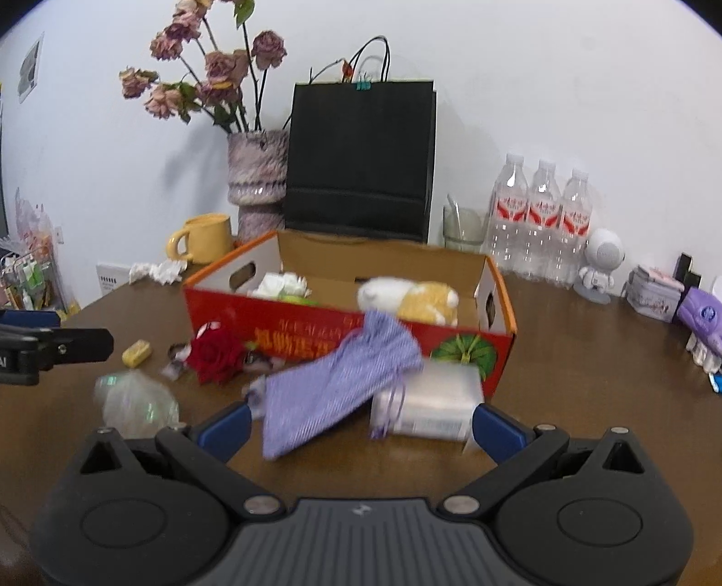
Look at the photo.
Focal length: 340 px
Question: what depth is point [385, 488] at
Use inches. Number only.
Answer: 8.1

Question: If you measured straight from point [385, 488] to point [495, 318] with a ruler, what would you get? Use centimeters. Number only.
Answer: 21.5

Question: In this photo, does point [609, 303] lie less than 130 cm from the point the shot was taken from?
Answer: yep

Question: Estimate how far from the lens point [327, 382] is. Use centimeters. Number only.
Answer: 25.1

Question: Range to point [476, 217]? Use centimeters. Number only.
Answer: 59.9

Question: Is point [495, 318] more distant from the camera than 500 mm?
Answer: nope

